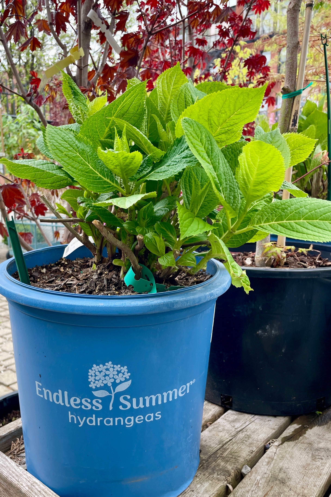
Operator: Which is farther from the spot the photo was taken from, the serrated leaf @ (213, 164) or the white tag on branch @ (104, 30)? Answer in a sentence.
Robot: Comparing the serrated leaf @ (213, 164) with the white tag on branch @ (104, 30), the object at greater depth is the white tag on branch.
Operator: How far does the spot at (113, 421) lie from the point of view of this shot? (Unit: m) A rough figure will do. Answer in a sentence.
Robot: The range from the camera to the spot at (113, 421) is 0.61 m.
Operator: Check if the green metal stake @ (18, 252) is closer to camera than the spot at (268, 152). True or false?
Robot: false
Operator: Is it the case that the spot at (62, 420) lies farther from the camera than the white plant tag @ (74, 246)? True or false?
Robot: false
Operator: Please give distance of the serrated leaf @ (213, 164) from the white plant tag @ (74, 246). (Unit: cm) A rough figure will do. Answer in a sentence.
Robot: From the serrated leaf @ (213, 164) to the white plant tag @ (74, 246) it is 27 cm.
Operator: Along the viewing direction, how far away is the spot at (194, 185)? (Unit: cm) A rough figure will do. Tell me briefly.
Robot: The spot at (194, 185) sits 61 cm from the camera.
